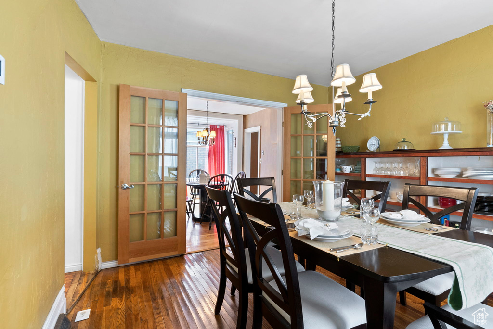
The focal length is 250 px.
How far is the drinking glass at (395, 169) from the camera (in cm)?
316.4
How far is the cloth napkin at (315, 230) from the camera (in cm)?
137.0
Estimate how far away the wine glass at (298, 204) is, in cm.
180.7
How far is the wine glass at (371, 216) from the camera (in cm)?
130.1
